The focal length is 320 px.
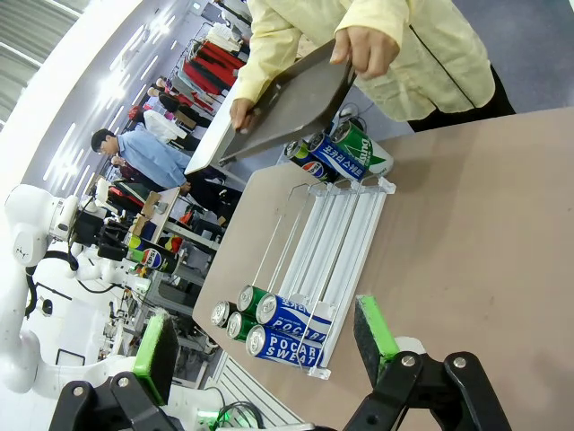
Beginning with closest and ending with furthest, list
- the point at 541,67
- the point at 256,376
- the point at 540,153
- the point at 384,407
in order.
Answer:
the point at 384,407
the point at 540,153
the point at 256,376
the point at 541,67

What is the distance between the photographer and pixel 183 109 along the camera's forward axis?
13.211 ft

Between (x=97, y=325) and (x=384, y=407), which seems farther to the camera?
(x=97, y=325)

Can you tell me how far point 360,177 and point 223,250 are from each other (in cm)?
61.8

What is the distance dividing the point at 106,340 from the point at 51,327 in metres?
0.562

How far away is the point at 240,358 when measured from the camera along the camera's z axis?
75.9 centimetres

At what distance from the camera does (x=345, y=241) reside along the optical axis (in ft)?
2.092

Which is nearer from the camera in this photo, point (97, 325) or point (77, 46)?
point (97, 325)

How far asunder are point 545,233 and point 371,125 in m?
2.074

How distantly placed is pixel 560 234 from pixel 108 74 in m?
4.702

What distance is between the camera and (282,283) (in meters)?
0.760

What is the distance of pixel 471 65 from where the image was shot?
0.524 m

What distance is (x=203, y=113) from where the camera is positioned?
415.0cm

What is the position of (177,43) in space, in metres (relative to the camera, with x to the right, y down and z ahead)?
(-1.582, -2.576, 4.034)

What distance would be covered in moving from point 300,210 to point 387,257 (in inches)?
13.17

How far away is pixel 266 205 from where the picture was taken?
1005mm

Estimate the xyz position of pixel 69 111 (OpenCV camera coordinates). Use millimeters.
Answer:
(-2795, -1427, 3377)

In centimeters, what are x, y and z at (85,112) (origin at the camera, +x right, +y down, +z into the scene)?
(-264.2, -144.5, 355.3)

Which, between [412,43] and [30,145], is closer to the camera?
[412,43]

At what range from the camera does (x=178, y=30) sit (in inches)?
156.99

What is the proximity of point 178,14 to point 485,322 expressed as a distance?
5103 millimetres

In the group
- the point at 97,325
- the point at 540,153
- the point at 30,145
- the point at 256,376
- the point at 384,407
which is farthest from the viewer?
the point at 30,145

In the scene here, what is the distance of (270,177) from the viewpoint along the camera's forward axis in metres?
1.079
